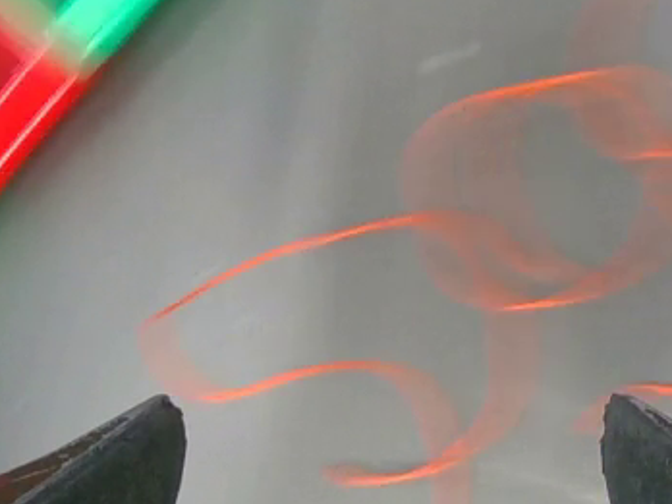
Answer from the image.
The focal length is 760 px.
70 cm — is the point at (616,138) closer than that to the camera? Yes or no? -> yes
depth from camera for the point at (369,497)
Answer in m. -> 0.338 m
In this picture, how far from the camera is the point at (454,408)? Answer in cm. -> 31.9 cm
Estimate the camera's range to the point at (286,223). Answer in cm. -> 36.8 cm
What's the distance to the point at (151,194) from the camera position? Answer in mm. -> 414 mm
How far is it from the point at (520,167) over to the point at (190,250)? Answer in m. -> 0.178 m
